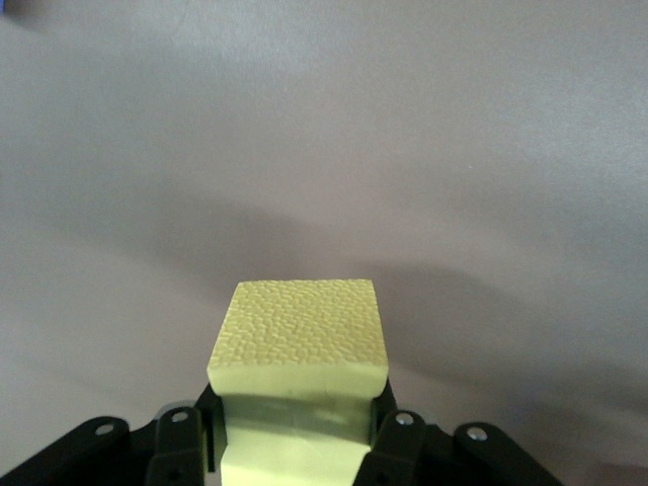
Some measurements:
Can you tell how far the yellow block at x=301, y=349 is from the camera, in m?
0.133 metres
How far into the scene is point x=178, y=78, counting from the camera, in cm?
24.9 centimetres
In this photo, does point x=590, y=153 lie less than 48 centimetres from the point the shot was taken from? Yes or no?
yes
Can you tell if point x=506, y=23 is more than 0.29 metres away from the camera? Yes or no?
no
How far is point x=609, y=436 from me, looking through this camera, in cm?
27.9 centimetres
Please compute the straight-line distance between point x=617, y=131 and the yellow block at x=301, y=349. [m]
0.214 metres
